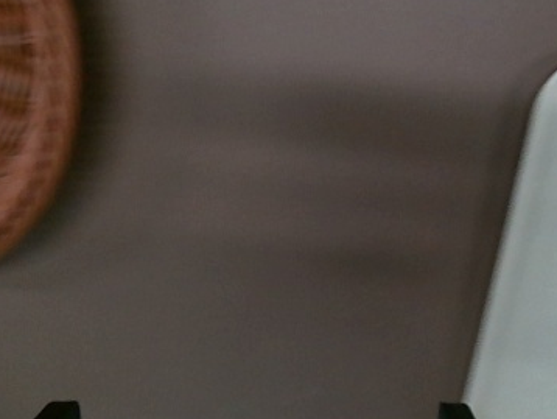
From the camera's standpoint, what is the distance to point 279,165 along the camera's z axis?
1.163 ft

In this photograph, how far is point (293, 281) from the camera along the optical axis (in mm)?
378

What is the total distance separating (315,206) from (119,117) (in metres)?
0.126

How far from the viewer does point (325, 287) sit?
1.235 ft

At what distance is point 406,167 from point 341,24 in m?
0.087

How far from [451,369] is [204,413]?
0.568 feet

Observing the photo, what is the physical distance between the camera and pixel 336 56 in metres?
0.329

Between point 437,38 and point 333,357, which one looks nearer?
point 437,38

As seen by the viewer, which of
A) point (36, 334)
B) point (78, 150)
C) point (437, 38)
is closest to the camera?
point (437, 38)

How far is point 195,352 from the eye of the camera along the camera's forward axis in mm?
407

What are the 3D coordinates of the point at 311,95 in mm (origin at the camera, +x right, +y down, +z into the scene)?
(19, -63, 338)

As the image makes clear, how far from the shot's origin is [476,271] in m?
0.357

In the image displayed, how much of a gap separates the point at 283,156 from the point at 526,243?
151 mm

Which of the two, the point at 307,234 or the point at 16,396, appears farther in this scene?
the point at 16,396

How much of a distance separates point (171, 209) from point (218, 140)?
0.054 metres

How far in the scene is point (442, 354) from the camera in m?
0.379

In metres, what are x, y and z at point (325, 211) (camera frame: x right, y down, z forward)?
(0.029, 0.001, 0.359)

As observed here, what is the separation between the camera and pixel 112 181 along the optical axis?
37.4cm

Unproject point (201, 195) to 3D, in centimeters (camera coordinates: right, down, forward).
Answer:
(-4.6, -0.8, 36.8)

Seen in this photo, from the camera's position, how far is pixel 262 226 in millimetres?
369

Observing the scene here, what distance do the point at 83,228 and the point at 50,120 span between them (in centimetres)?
9.8

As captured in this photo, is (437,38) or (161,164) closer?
(437,38)

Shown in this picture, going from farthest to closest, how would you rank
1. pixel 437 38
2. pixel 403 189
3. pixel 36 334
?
pixel 36 334 → pixel 403 189 → pixel 437 38
